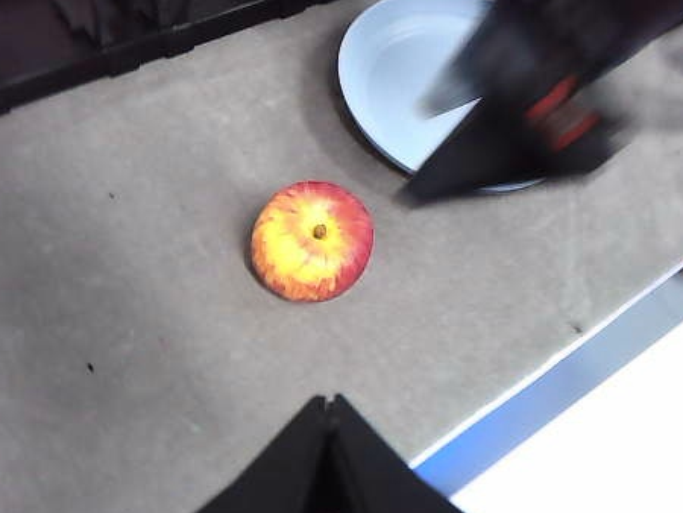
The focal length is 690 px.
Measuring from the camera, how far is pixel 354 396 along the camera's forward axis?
0.43 m

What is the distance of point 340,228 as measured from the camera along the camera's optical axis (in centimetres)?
44.3

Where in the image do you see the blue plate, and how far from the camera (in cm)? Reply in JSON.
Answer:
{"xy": [415, 66], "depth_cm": 56.2}

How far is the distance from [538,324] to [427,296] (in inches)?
3.10

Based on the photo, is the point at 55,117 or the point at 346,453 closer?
the point at 346,453

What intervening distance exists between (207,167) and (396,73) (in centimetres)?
17.5

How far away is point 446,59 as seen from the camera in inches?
22.48

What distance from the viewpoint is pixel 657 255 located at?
52.1 centimetres

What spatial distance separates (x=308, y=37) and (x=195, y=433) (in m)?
0.33

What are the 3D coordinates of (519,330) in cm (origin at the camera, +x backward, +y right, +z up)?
(-47.1, 12.1, -5.0)

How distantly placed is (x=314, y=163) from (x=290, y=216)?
0.264 feet

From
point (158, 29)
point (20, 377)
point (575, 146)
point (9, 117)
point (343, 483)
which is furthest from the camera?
point (158, 29)

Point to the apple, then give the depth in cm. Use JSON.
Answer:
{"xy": [311, 239], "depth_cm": 43.5}

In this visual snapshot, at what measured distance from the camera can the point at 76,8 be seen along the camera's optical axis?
19.94 inches

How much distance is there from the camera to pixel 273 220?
438 mm

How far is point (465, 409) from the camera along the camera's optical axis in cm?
43.7

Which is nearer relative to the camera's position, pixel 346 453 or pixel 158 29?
pixel 346 453

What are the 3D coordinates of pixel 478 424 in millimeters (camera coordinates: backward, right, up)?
(-437, 87, -107)

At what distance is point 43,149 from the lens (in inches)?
18.44
